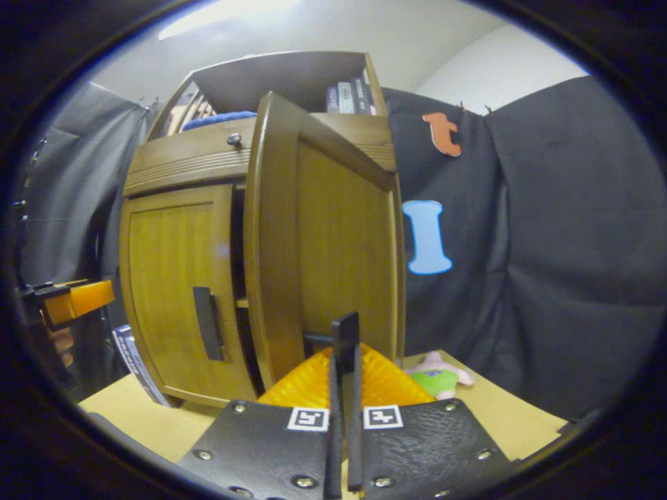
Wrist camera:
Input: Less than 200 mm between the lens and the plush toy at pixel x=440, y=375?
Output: no
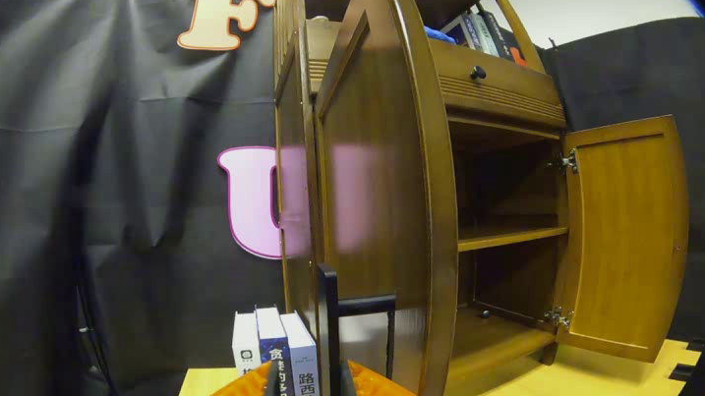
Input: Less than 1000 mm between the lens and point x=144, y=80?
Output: yes
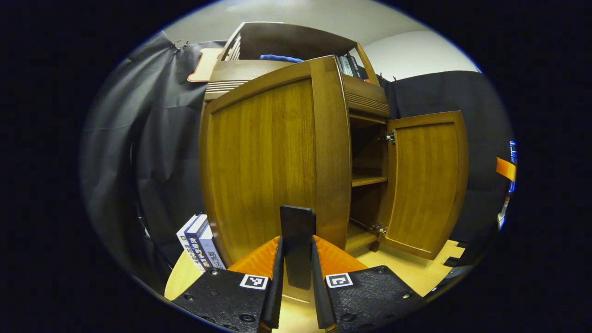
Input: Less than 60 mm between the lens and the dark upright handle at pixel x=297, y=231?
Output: no
